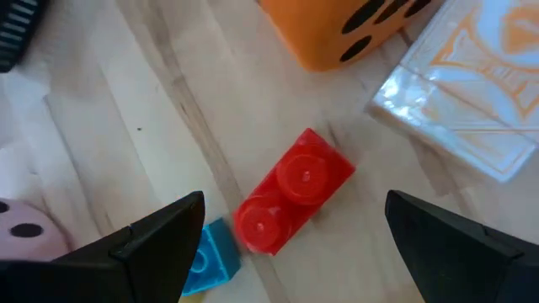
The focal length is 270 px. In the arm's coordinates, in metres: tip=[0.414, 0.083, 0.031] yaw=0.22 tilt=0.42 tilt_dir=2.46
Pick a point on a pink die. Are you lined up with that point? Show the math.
Pink die: pixel (32, 239)
Spot straight below the gripper: (300, 197)
Error right in the image: about -0.177 m
Error up in the image: about -0.036 m
Image right, in the arm's axes = (cos(yaw), sin(yaw)) = (cos(0.22), sin(0.22)) = (0.976, 0.218)
Image up, in the arm's axes = (-sin(yaw), cos(yaw)) = (-0.218, 0.976)
Move = error right * image right + error up * image up = -0.177 * (0.976, 0.218) + (-0.036) * (-0.218, 0.976) = (-0.165, -0.074) m
Target = tip + move = (0.414, 0.083) + (-0.165, -0.074) = (0.249, 0.009) m
Length of the move = sqrt((-0.165)^2 + (-0.074)^2) = 0.181 m
Lined up (within 0.02 m)? 0.181 >= 0.02, so no
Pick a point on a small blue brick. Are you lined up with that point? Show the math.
Small blue brick: pixel (216, 262)
Spot straight below the gripper: (300, 197)
Error right in the image: about -0.049 m
Error up in the image: about -0.039 m
Image right, in the arm's axes = (cos(yaw), sin(yaw)) = (cos(0.22), sin(0.22)) = (0.976, 0.218)
Image up, in the arm's axes = (-sin(yaw), cos(yaw)) = (-0.218, 0.976)
Move = error right * image right + error up * image up = -0.049 * (0.976, 0.218) + (-0.039) * (-0.218, 0.976) = (-0.039, -0.049) m
Target = tip + move = (0.414, 0.083) + (-0.039, -0.049) = (0.375, 0.034) m
Length of the move = sqrt((-0.039)^2 + (-0.049)^2) = 0.063 m
Lined up (within 0.02 m)? 0.063 >= 0.02, so no
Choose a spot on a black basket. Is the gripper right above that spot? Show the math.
Black basket: pixel (19, 32)
Spot straight below the gripper: (300, 197)
Error right in the image: about -0.202 m
Error up in the image: about 0.105 m
Image right, in the arm's axes = (cos(yaw), sin(yaw)) = (cos(0.22), sin(0.22)) = (0.976, 0.218)
Image up, in the arm's axes = (-sin(yaw), cos(yaw)) = (-0.218, 0.976)
Move = error right * image right + error up * image up = -0.202 * (0.976, 0.218) + 0.105 * (-0.218, 0.976) = (-0.220, 0.058) m
Target = tip + move = (0.414, 0.083) + (-0.220, 0.058) = (0.194, 0.141) m
Length of the move = sqrt((-0.220)^2 + 0.058^2) = 0.228 m
Lined up (within 0.02 m)? 0.228 >= 0.02, so no
